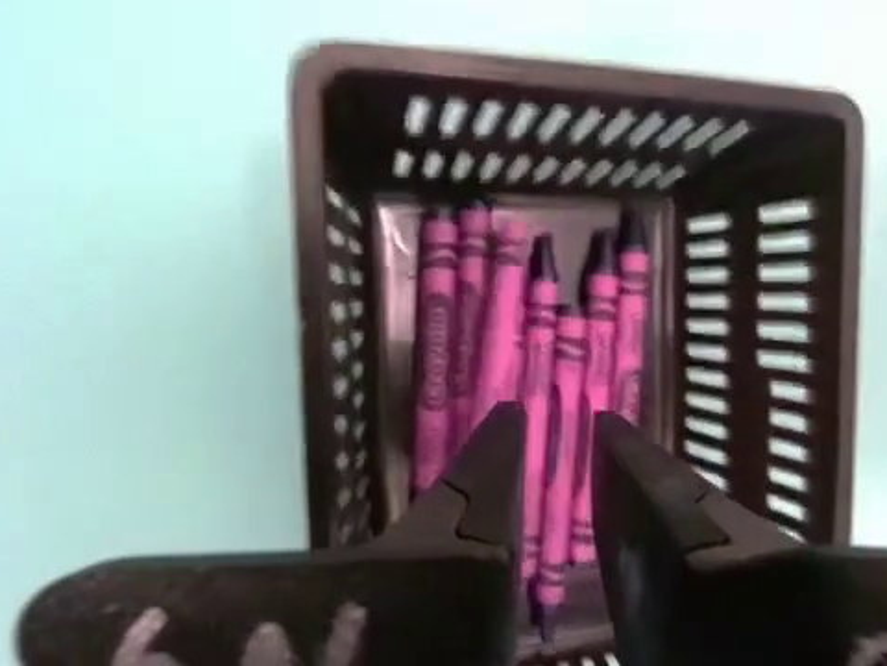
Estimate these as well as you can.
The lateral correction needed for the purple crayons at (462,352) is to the left.
